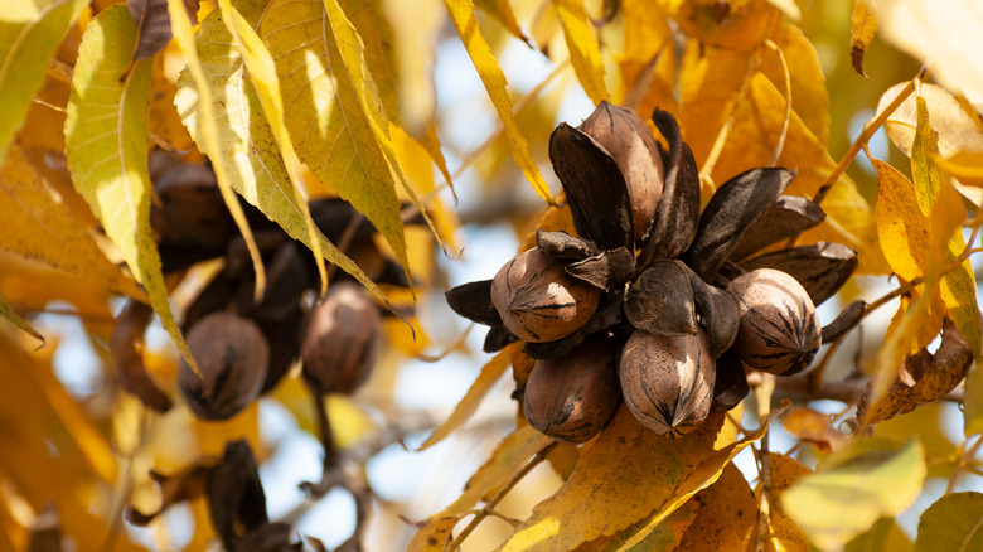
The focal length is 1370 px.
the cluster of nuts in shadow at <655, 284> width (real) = 11cm
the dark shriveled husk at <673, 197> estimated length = 4cm
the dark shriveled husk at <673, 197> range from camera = 42cm
